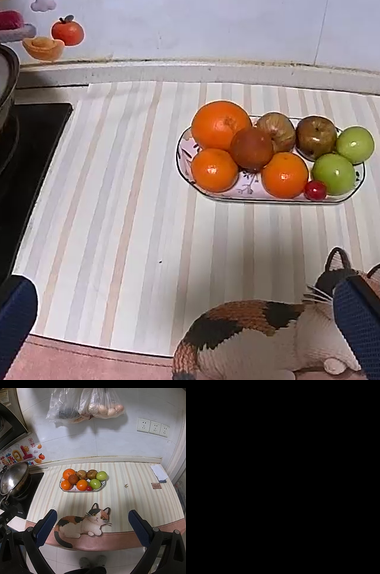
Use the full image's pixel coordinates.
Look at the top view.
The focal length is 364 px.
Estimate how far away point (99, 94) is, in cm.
64.5
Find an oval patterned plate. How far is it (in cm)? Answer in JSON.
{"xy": [350, 192], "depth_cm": 45.8}
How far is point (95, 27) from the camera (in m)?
0.582
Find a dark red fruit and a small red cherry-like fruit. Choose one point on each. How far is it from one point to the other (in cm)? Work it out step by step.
Dark red fruit: pixel (251, 149), depth ~ 44.5 cm
Small red cherry-like fruit: pixel (316, 189), depth ~ 44.4 cm
Offset in the image plane ~ 10.0 cm
Depth offset = 44.5 - 44.4 = 0.1 cm
Straight-line distance = sqrt(offset in the image plane**2 + depth offset**2) = sqrt(10.0**2 + 0.1**2) = 10.0 cm
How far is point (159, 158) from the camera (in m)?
0.543
